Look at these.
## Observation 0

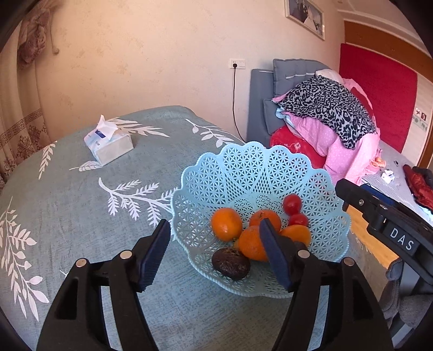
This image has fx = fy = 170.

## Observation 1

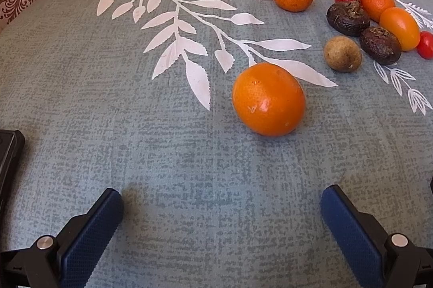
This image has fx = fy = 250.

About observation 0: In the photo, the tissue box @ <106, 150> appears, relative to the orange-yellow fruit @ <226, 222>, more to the left.
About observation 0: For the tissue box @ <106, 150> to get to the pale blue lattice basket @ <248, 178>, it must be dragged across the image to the right.
